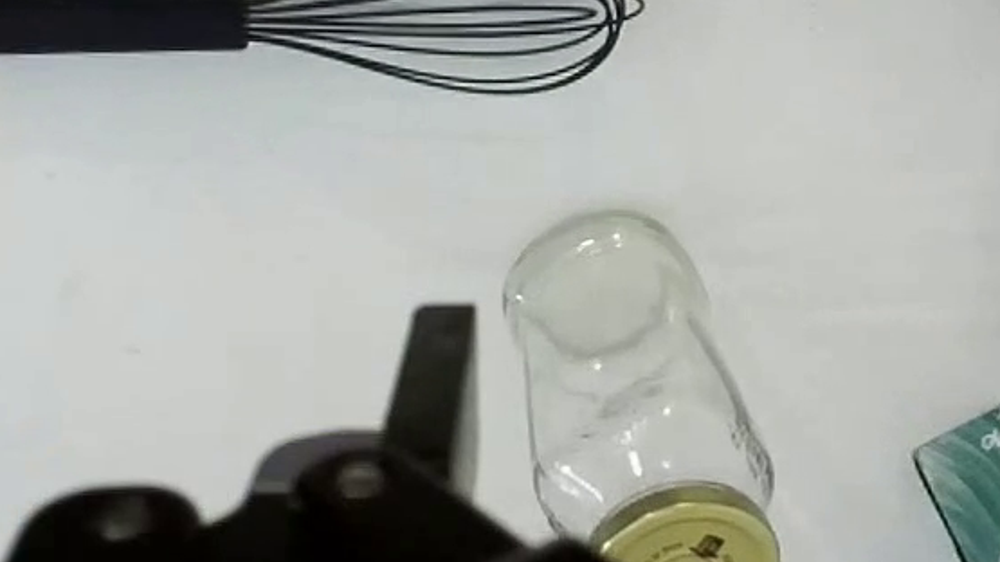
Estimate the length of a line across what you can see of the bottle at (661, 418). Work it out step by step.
Real size ≈ 7.9 cm
Edge pixels: (534, 467), (738, 389)
Apparent size = √((738 − 534)² + (467 − 389)²) = 218 px
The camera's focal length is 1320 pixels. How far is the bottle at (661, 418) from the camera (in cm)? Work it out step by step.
Depth = focal length × real size ÷ apparent size = 1320 × 7.9 ÷ 218 = 47.8 cm
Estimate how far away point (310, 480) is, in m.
0.112
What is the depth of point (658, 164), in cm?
56.8
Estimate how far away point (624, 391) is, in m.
0.472
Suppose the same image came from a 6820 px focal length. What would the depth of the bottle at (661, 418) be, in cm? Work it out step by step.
Depth = focal length × real size ÷ apparent size = 6820 × 7.9 ÷ 218 = 247.1 cm
